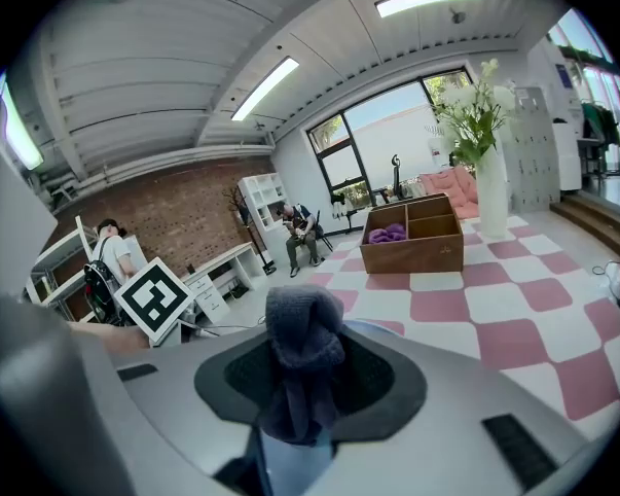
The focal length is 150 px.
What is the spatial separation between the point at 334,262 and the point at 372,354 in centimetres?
39.3

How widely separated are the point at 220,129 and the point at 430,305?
11.599ft

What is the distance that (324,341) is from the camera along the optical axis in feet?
0.257

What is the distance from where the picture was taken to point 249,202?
2990 mm

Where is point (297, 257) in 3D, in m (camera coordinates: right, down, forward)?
(-0.235, 0.184, 2.914)

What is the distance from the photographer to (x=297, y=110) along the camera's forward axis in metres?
2.664

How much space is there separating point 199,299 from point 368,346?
2373 mm

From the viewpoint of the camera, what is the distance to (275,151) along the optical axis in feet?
11.672

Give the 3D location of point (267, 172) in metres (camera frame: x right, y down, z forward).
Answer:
(-1.062, -1.900, 3.620)

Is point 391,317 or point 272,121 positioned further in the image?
point 272,121

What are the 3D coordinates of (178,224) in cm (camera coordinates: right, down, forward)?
(-216.8, -38.6, 211.1)

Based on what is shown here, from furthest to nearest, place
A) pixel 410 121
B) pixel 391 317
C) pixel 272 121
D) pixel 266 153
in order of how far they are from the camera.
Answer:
pixel 266 153 → pixel 272 121 → pixel 410 121 → pixel 391 317

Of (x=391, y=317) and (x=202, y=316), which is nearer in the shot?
(x=391, y=317)

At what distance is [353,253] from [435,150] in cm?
267.1

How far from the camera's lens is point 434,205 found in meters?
0.270

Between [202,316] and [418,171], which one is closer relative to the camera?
[202,316]

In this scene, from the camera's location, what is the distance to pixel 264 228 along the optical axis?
3.108m

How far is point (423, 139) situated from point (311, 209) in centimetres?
277.4

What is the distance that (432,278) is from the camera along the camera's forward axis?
229mm

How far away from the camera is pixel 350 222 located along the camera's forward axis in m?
3.301

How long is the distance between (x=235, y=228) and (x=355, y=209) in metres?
2.563

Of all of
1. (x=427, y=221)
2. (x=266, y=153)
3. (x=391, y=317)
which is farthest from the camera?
(x=266, y=153)

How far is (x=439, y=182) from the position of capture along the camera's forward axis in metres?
1.454
